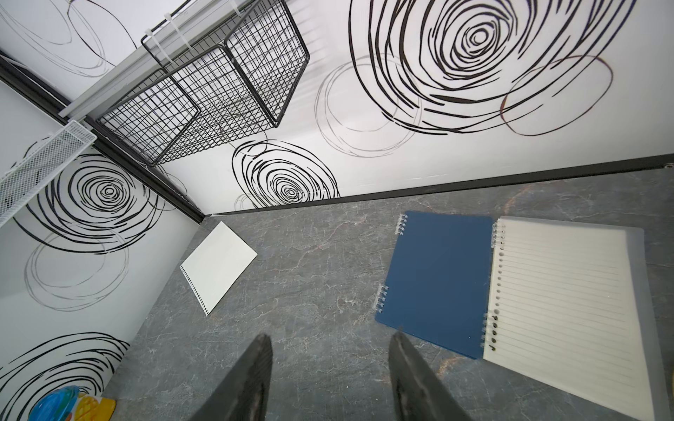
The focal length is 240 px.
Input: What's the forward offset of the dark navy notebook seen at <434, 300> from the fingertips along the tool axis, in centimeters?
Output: roughly 21.4 centimeters
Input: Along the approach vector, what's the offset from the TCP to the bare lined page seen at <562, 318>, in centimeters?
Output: roughly 14.9 centimeters
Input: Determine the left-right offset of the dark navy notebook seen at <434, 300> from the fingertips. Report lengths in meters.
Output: right by 0.163 meters
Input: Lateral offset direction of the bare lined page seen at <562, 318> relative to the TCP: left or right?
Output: right
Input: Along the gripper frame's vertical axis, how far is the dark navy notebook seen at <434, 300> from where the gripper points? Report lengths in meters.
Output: down by 0.200 meters
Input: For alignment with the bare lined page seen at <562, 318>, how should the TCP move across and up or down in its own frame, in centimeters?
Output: right by 29.3 centimeters, then down by 15.9 centimeters
